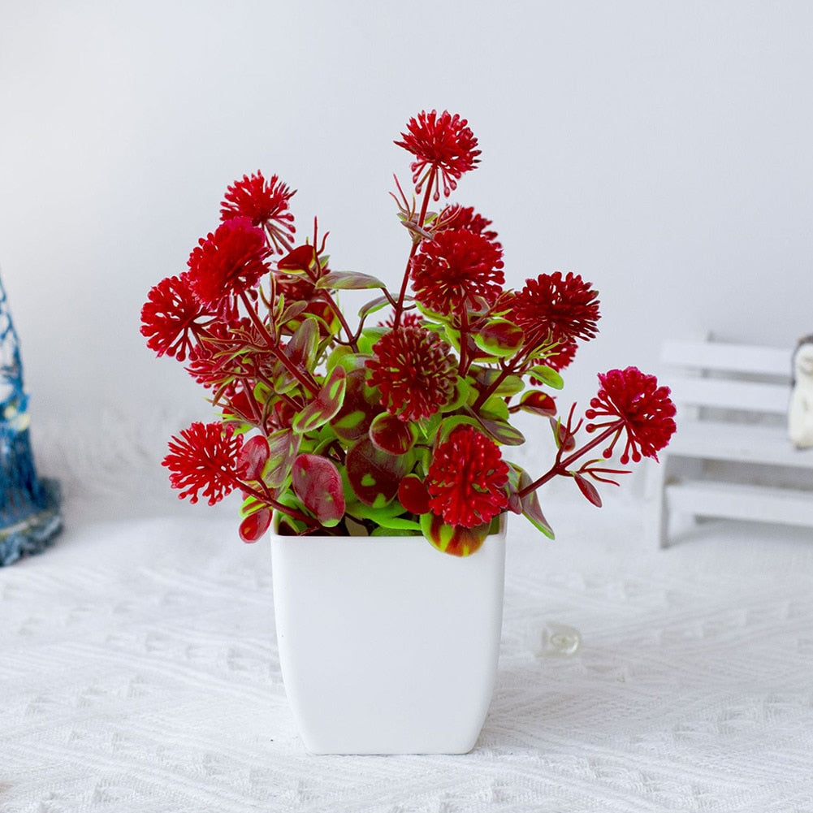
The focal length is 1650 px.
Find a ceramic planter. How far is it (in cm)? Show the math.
Location: (387, 642)
Edges: (274, 591), (492, 687)
Size in pixels = √((492 - 274)² + (687 - 591)²) = 238 px
Actual size ≈ 7.7 cm
Depth = focal length × actual size / size in pixels = 1650 × 7.7 / 238 = 53.4 cm
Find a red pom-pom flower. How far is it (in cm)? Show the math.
Location: (468, 479)
Edges: (466, 527), (469, 425)
Size in pixels = √((469 - 466)² + (527 - 425)²) = 102 px
Actual size ≈ 3.0 cm
Depth = focal length × actual size / size in pixels = 1650 × 3.0 / 102 = 48.5 cm
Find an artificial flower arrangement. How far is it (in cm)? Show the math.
Location: (385, 370)
Edges: (141, 330), (670, 416)
Size in pixels = √((670 - 141)² + (416 - 330)²) = 536 px
Actual size ≈ 16.7 cm
Depth = focal length × actual size / size in pixels = 1650 × 16.7 / 536 = 51.4 cm
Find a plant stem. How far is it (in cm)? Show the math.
Location: (414, 246)
Edges: (394, 326), (435, 166)
Size in pixels = √((435 - 394)² + (326 - 166)²) = 165 px
Actual size ≈ 5.2 cm
Depth = focal length × actual size / size in pixels = 1650 × 5.2 / 165 = 52.0 cm
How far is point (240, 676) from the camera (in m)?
0.627
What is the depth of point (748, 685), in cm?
61.9
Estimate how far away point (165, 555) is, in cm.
77.2
